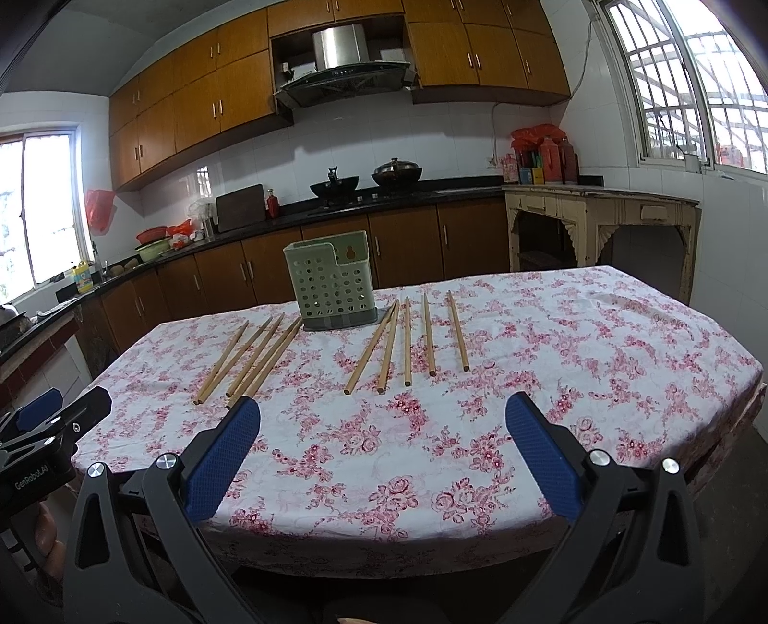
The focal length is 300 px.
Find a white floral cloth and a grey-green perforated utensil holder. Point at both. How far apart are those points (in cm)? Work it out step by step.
White floral cloth: pixel (403, 482), depth ≈ 20.5 cm
Grey-green perforated utensil holder: pixel (329, 269), depth ≈ 44.1 cm
Offset across the image ≈ 22.1 cm
Depth offset = 44.1 − 20.5 = 23.6 cm
Total distance = √(offset across the image² + depth offset²) = √(22.1² + 23.6²) = 32.3 cm
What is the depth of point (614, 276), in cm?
52.6
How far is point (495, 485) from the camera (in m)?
0.186
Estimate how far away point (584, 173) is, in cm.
155.8
